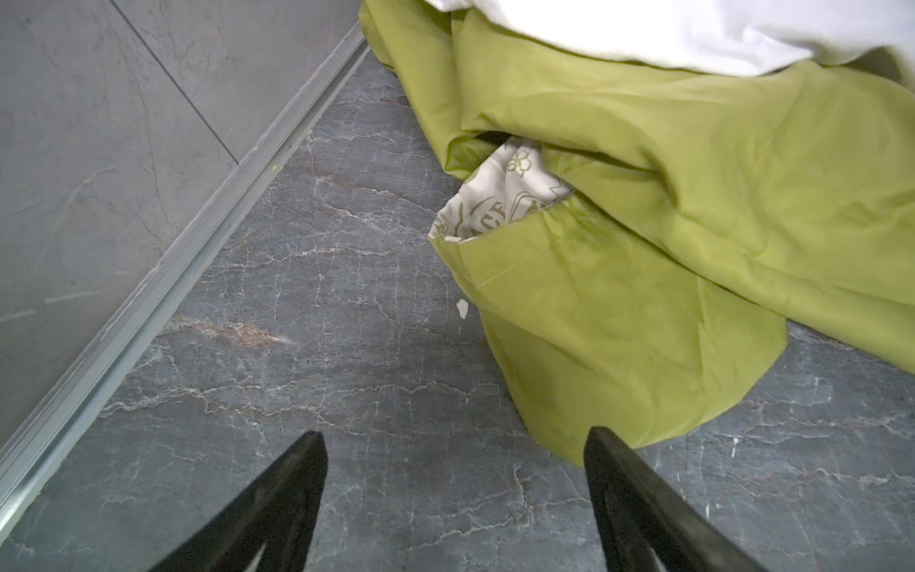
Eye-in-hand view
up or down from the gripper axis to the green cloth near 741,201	up
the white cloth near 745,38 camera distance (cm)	14.6
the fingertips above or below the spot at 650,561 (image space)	above
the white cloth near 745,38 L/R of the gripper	right
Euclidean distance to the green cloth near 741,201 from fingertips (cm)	12.8
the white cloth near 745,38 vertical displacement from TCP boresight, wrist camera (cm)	up: 11.1
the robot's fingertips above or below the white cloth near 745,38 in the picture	below
